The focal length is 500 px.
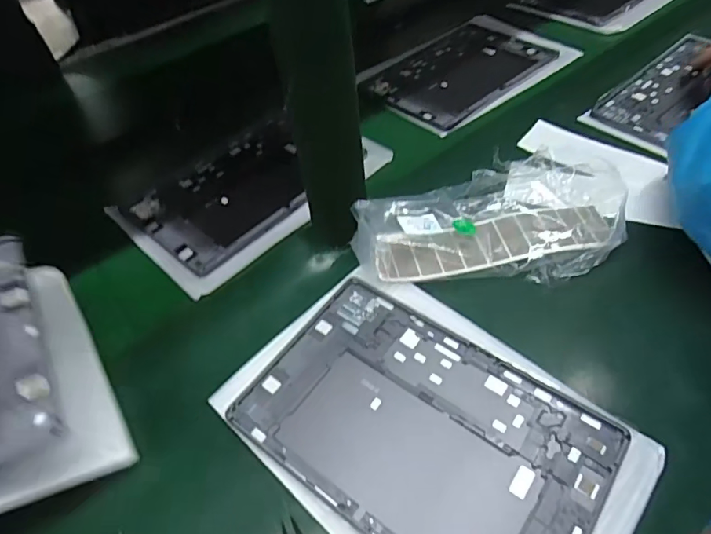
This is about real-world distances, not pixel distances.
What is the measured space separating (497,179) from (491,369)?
22.1 centimetres

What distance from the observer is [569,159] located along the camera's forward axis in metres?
0.526

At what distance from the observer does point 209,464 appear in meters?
0.383

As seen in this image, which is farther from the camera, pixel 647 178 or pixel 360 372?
pixel 647 178

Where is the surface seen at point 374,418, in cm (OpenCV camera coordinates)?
(1.5, 11.8, 38.7)

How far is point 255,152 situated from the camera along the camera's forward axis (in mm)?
631

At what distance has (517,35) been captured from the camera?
0.790 metres

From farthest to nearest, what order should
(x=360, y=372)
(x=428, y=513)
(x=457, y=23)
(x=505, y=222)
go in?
(x=457, y=23), (x=505, y=222), (x=360, y=372), (x=428, y=513)

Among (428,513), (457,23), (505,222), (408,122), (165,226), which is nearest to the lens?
(428,513)

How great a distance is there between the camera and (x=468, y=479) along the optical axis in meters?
0.352

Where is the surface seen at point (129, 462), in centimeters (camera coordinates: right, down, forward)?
(-16.0, 13.8, 35.3)

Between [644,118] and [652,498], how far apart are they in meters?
0.455

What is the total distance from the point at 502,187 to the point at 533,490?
30.0 cm

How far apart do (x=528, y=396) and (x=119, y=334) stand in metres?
0.352

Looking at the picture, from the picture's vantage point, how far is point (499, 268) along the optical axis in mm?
462

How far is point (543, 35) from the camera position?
78.4 cm

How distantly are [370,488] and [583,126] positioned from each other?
0.488 metres

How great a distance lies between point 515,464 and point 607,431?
0.072 m

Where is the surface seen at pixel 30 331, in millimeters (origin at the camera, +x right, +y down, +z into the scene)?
(-221, 44, 340)

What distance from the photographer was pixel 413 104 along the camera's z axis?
676 mm

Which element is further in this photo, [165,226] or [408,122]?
[408,122]

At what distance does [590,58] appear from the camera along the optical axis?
0.710 metres

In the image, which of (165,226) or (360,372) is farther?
(165,226)
